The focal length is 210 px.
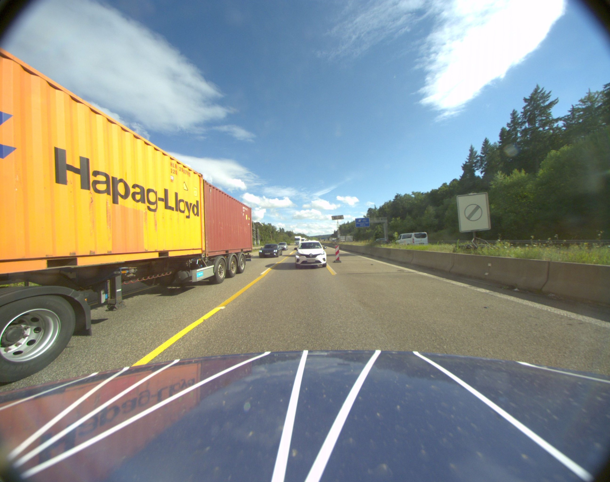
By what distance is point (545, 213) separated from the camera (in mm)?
23207

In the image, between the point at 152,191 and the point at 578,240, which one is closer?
the point at 152,191

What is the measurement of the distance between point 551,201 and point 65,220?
35354 millimetres

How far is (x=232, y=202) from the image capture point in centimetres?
982

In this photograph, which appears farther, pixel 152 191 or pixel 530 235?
pixel 530 235

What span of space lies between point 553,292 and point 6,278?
32.9ft

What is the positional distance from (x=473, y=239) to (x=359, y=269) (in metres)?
35.6

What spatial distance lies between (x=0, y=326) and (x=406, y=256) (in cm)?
1468

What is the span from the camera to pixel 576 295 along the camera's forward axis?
4870mm

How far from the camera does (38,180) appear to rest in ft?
9.03

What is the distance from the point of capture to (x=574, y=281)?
500 cm

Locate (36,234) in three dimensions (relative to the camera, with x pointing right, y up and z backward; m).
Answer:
(-3.41, 0.11, -2.70)

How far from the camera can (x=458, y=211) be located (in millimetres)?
9325

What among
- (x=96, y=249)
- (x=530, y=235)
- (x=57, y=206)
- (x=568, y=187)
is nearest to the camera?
(x=57, y=206)

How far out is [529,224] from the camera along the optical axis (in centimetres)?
2926

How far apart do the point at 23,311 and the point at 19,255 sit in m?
0.67

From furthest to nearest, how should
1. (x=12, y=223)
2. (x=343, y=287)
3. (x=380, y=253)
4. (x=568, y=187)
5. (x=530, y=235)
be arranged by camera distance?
1. (x=530, y=235)
2. (x=568, y=187)
3. (x=380, y=253)
4. (x=343, y=287)
5. (x=12, y=223)

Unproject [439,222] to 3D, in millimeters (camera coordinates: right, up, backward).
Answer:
(35508, 5439, -56960)

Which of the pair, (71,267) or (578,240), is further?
(578,240)

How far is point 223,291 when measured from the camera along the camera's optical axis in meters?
7.48

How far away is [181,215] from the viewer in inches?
228

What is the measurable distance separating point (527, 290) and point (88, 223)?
997cm

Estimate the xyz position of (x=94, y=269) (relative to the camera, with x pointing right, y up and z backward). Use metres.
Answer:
(-3.43, -0.42, -3.47)
